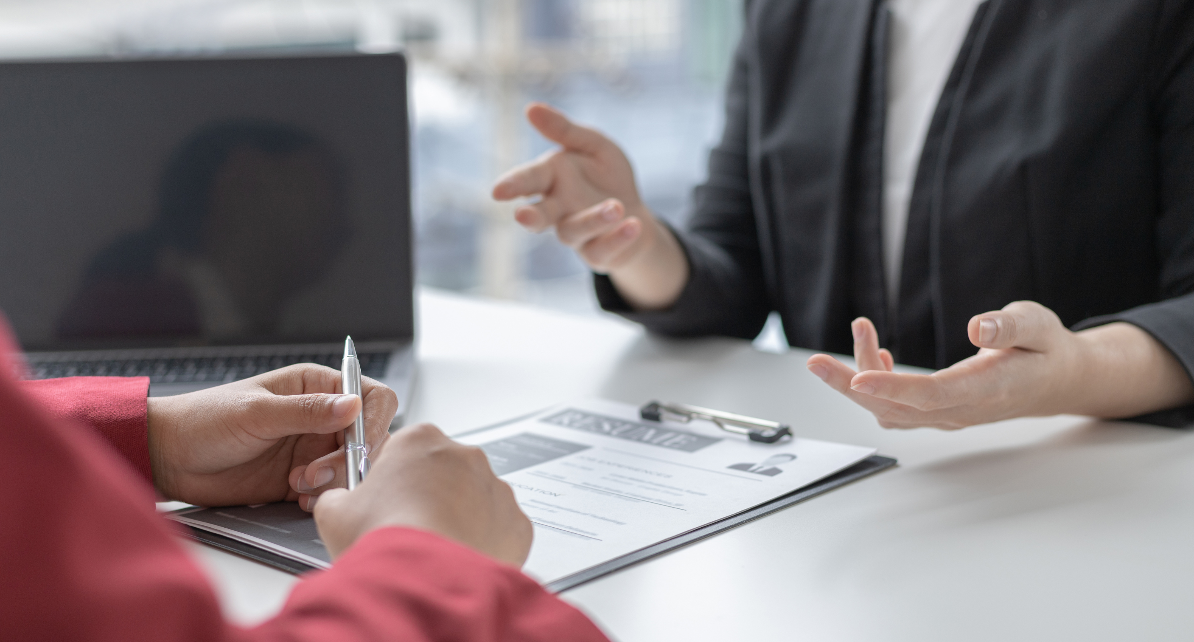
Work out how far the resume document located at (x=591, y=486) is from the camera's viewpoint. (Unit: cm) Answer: About 63.4 cm from the camera.
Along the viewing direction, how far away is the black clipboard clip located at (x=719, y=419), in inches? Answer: Looks like 28.4 in.
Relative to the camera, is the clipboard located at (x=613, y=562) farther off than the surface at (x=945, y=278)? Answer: No.
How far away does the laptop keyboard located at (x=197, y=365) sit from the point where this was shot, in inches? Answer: It's about 32.8 in away.
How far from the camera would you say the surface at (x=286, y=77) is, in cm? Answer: About 85.8 cm.
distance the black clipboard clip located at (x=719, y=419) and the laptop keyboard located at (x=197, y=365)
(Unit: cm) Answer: ~33.6 cm
